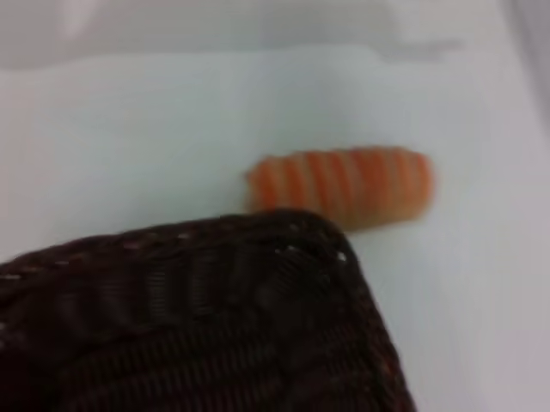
What is the distance between the camera and the point at x=506, y=344?
1. 40 cm
2. 83 cm
Answer:
1.
camera to the point at x=301, y=35 distance pls
1. 44 cm
2. 65 cm
Answer:
1.
Tell me the distance between the camera and the point at x=58, y=106.
1. 37 cm
2. 162 cm
3. 77 cm
4. 17 cm
Answer:
1.
From where the camera stands, is the point at x=457, y=13 or the point at x=458, y=245 closer?
1. the point at x=458, y=245
2. the point at x=457, y=13
Answer:
1.
If you measured straight from the point at x=506, y=344 to the point at x=301, y=35 with a ruler, what would you get?
1. 44 cm
2. 66 cm
3. 30 cm
4. 20 cm
Answer:
3.
Is the point at x=462, y=68 in excess of 20 cm from the lens?
1. Yes
2. No
Answer:
1.
